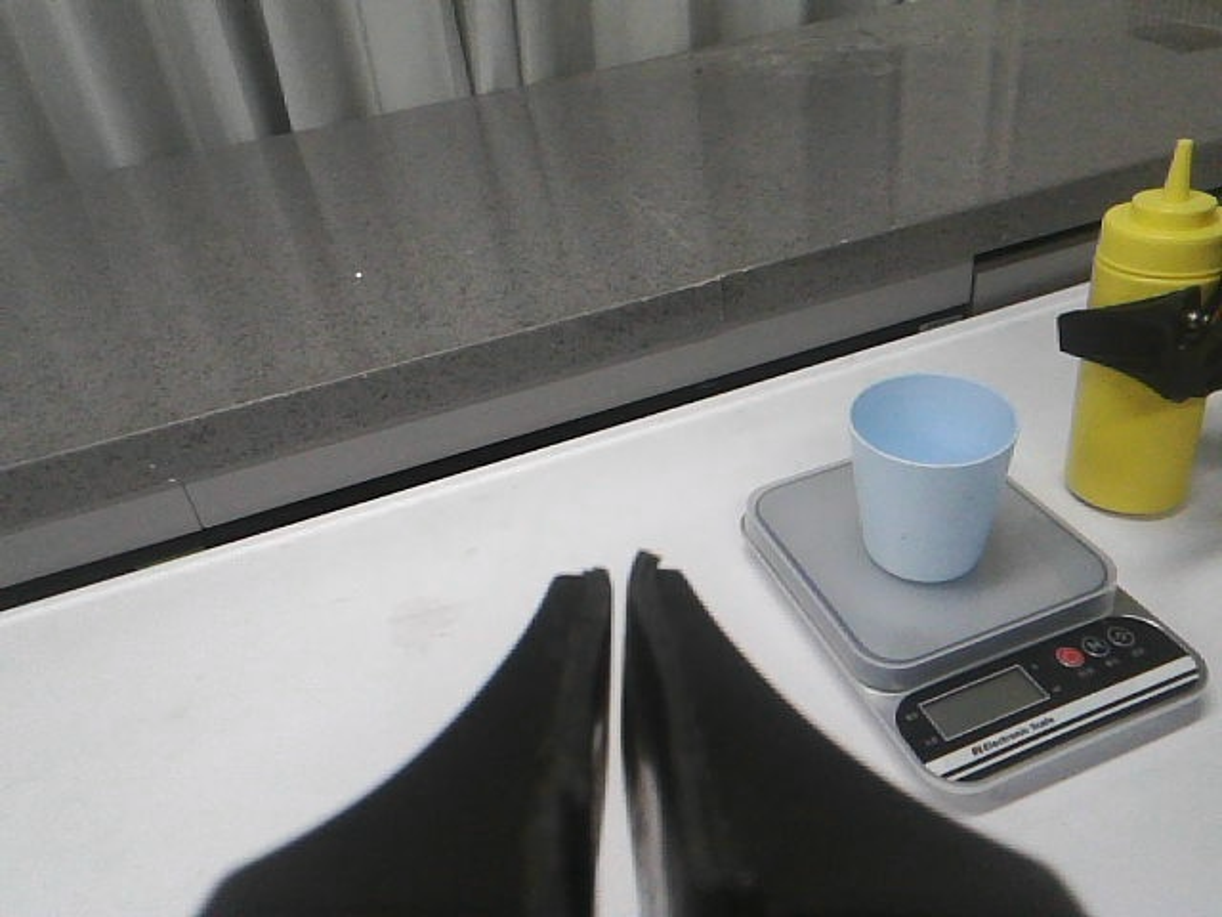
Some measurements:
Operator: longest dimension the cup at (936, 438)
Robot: 0.101 metres
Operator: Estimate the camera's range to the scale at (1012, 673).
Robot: 0.432 metres
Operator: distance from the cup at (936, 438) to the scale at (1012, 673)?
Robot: 0.115 metres
